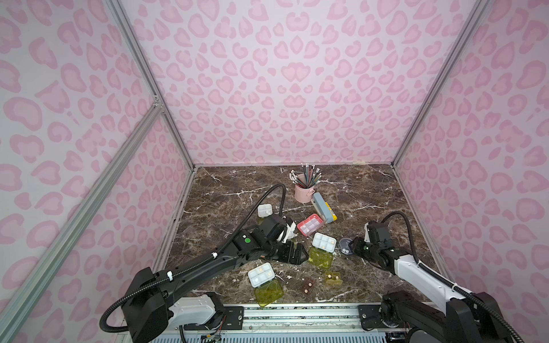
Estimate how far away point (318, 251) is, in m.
0.905
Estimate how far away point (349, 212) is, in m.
1.031
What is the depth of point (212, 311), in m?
0.621
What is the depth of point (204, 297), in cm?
63.6
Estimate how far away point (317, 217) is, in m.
0.996
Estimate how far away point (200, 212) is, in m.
1.043
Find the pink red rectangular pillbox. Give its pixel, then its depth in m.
(312, 223), 0.985 m
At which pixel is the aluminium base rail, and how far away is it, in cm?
(332, 318), 76.1 cm
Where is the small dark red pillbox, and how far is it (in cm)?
(308, 285), 81.7 cm
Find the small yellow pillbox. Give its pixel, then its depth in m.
(333, 278), 0.819 m
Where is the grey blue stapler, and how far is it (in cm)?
(318, 201), 100.2 cm
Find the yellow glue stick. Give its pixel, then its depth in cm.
(335, 217), 99.0 cm
